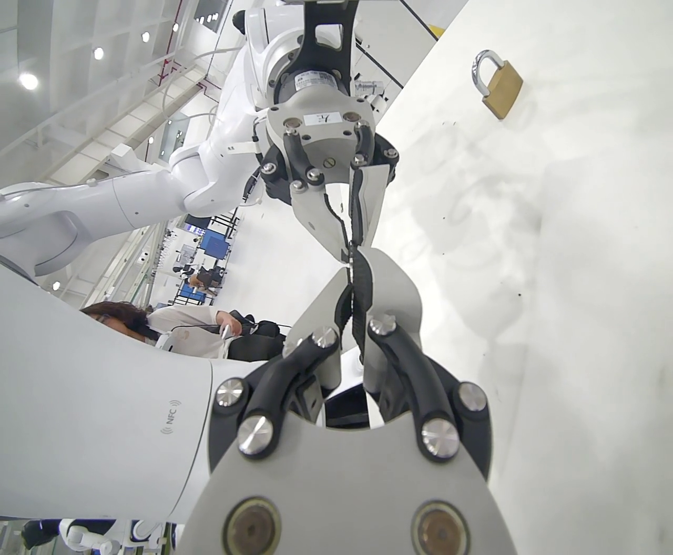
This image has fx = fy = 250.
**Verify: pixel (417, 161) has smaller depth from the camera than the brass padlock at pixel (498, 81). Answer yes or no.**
No

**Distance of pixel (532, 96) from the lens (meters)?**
Approximately 0.237 meters

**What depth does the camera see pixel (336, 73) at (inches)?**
Approximately 7.4 inches

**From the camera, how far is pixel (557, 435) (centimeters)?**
Approximately 13.9 centimeters

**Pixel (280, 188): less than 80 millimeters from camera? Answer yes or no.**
No

